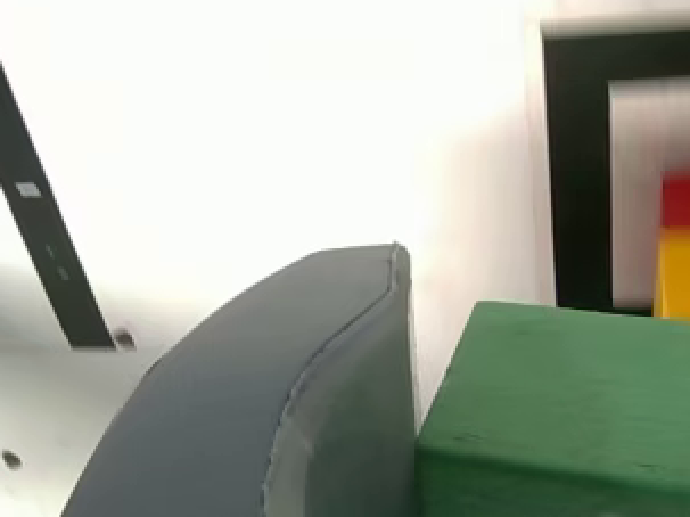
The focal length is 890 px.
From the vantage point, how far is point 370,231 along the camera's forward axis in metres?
0.29

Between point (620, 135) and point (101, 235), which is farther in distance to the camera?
point (101, 235)

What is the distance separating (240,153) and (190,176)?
0.068 feet

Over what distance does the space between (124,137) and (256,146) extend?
45 millimetres

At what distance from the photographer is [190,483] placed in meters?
0.08

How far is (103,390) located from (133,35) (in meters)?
0.15

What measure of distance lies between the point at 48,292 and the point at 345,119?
0.14 metres

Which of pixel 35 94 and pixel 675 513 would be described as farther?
pixel 35 94

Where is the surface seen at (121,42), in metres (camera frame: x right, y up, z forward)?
(-0.067, 0.065, 0.281)

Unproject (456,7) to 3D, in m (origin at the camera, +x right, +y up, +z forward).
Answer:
(0.031, 0.068, 0.249)

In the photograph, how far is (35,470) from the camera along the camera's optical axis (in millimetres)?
399

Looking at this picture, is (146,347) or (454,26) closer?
(454,26)

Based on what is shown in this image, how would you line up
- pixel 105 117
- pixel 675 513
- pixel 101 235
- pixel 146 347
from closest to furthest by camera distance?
pixel 675 513, pixel 105 117, pixel 101 235, pixel 146 347

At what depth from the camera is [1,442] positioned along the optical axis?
15.57 inches

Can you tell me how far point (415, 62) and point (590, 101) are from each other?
0.167ft

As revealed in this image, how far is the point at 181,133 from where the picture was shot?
0.29 meters

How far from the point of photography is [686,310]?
0.20 meters

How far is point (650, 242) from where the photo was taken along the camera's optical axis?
0.877ft

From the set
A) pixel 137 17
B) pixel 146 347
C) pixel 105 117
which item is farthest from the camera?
pixel 146 347

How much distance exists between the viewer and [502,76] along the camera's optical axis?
254 mm

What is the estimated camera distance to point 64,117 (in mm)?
300

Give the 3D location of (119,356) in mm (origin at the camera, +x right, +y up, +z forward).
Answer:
(-87, -39, 350)

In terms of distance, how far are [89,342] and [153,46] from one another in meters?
0.13
